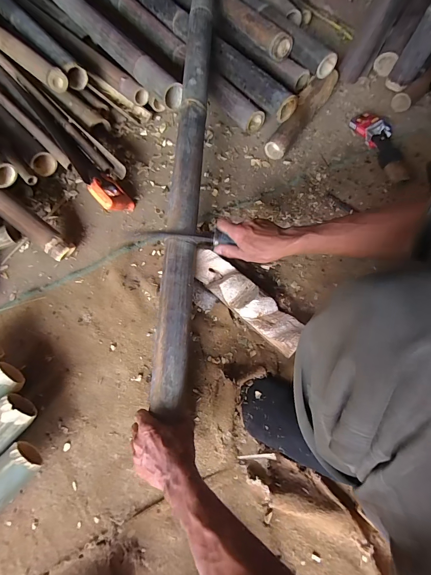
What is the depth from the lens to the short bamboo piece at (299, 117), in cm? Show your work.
Edges: (336, 69), (267, 157)
Real size across the view ≈ 31.7 cm
Size in the image = √((336 - 267)² + (157 - 69)²) = 112 px
Focal length ≈ 310 px
Distance from the camera = focal length · real size / size in the image = 310 · 31.7 / 112 = 87.7 cm
